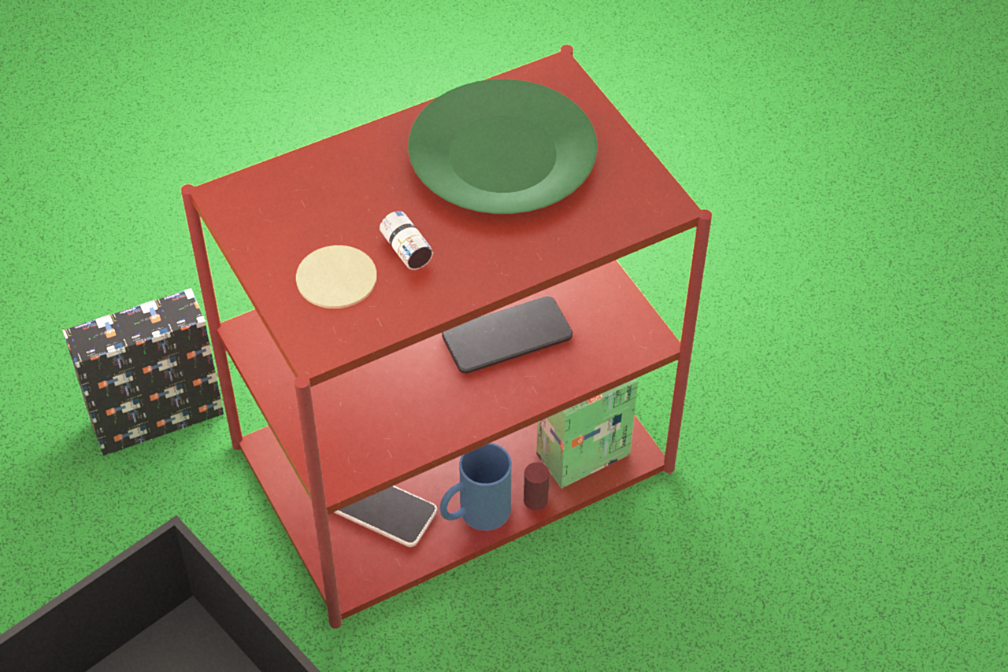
1. Depth to the phone located at x=507, y=334, please. A rough figure will do.
Around 2.1 m.
2. Straight-line distance, the plate located at x=502, y=145 to pixel x=323, y=131? A rough figure will do.
Around 0.8 m.
3. how far the phone located at x=507, y=334 from the box located at x=146, y=371
A rough figure will do.
Around 0.5 m.
